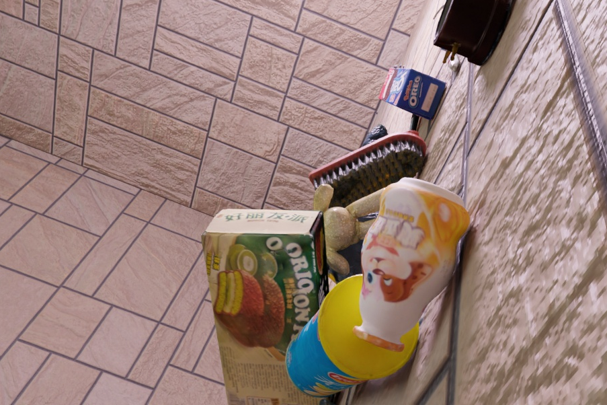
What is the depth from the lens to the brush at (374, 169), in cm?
75.9
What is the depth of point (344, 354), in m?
0.479
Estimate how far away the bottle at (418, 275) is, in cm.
40.6
